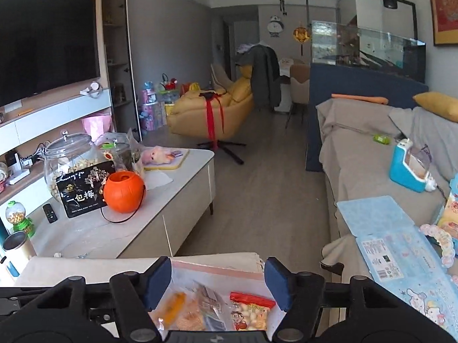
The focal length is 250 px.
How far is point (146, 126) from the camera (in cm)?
316.6
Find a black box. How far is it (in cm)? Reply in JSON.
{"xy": [84, 191], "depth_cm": 84.4}
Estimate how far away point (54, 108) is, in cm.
170.4
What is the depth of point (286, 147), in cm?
249.9
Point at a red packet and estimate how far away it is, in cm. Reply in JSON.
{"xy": [252, 309], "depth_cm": 34.6}
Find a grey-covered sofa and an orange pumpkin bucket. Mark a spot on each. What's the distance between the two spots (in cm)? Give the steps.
Grey-covered sofa: pixel (357, 164), depth ~ 102.8 cm
Orange pumpkin bucket: pixel (123, 191), depth ~ 78.3 cm
Difference in the image plane ~ 97.7 cm
Depth difference = 102.8 - 78.3 = 24.5 cm
Straight-line distance = sqrt(difference in the image plane**2 + depth difference**2) = sqrt(97.7**2 + 24.5**2) = 100.7 cm
